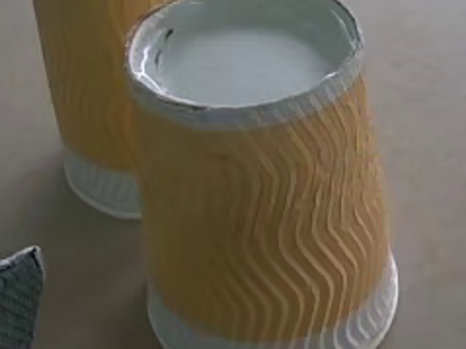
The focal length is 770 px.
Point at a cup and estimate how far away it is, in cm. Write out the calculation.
Position in the image: (271, 270)
Edges: (142, 198), (381, 176)
Apparent span = √((381 - 142)² + (198 - 176)²) = 240 px
Physical span ≈ 5.9 cm
Distance = focal length × physical span / apparent span = 770 × 5.9 / 240 = 18.9 cm
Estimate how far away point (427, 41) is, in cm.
31.4
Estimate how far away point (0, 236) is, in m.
0.257
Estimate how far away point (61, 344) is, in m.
0.221
